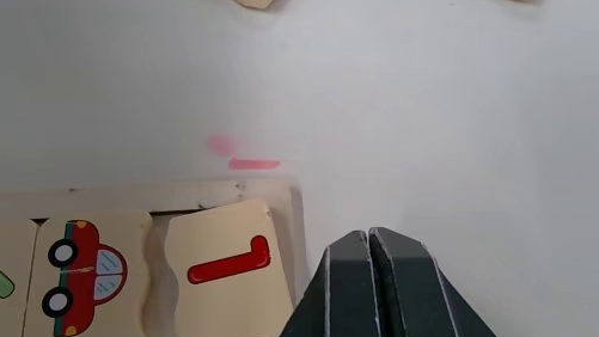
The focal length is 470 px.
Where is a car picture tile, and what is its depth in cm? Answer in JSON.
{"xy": [90, 279], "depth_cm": 11.5}
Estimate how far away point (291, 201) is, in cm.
12.9
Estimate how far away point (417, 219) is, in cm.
13.1
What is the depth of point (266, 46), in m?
0.150
